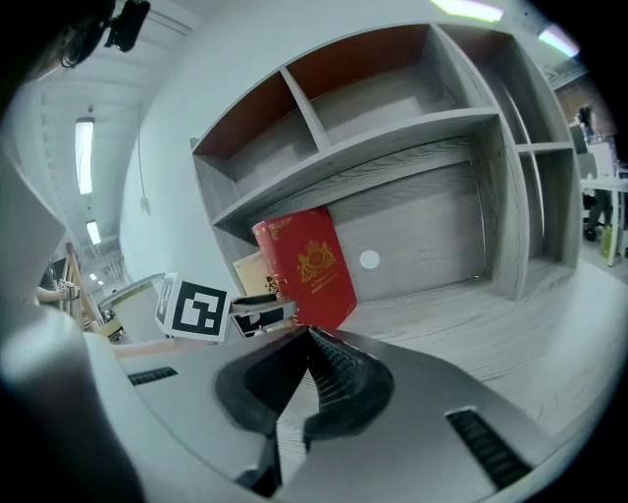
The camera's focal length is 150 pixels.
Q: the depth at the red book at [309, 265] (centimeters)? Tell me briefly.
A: 29 centimetres or so.
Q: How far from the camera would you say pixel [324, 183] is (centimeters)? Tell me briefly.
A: Maybe 32 centimetres.
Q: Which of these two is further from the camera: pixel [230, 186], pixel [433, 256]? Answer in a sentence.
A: Pixel [230, 186] lies farther out.
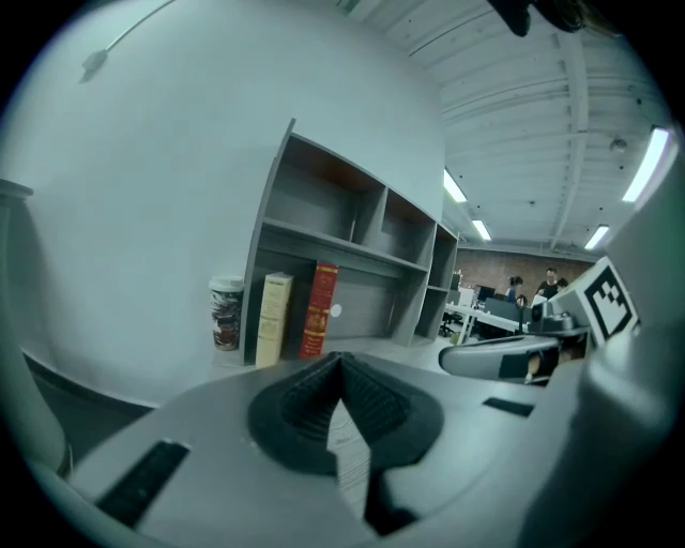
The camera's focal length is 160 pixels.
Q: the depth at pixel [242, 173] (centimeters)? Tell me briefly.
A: 36 centimetres or so.
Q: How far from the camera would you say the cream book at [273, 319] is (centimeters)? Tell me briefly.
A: Maybe 32 centimetres.
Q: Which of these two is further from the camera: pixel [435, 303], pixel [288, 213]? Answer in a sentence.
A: Pixel [435, 303] lies farther out.
